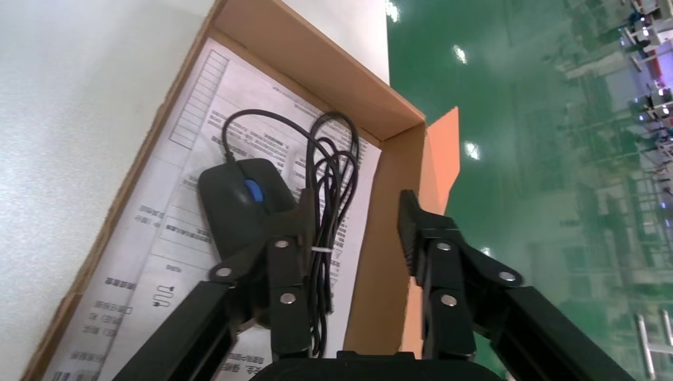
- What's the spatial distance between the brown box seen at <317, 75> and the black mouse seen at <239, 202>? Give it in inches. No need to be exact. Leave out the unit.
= 4
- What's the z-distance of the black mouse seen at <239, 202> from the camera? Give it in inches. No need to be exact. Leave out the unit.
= 8
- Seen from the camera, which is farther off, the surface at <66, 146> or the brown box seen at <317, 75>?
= brown box seen at <317, 75>
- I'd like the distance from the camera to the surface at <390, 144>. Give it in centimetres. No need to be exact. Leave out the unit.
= 29
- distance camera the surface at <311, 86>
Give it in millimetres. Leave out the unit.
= 259
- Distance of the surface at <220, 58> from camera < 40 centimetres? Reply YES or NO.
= YES
